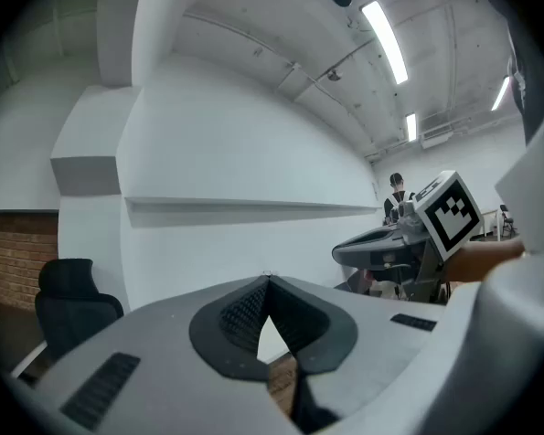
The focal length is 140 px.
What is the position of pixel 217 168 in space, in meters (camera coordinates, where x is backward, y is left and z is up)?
(-0.831, 0.359, 0.320)

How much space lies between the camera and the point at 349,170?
227.1cm

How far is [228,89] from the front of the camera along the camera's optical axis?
1.012 meters

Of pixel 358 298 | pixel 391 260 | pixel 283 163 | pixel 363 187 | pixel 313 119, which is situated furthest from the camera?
pixel 363 187

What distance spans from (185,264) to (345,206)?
83.44 inches

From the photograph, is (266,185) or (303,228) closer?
(266,185)

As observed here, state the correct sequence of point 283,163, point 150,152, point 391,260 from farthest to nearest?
1. point 283,163
2. point 150,152
3. point 391,260

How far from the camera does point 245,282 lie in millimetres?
98

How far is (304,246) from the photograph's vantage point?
1.405m

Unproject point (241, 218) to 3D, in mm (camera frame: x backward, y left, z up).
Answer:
(-1046, 233, -11)

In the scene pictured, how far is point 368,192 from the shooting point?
2.739m

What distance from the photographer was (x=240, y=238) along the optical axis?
3.338 feet

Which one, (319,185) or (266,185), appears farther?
(319,185)

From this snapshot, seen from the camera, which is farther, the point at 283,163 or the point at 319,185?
the point at 319,185

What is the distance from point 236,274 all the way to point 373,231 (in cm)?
95.0

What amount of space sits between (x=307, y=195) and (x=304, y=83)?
1.656 m

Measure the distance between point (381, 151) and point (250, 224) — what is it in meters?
4.324

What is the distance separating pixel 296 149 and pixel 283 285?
5.118ft

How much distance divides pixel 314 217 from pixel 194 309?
1.612 meters

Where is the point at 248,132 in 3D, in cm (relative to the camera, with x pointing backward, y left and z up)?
(-105.0, 20.2, 73.5)

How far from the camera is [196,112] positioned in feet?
2.595

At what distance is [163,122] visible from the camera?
0.641m

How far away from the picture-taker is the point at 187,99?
29.81 inches
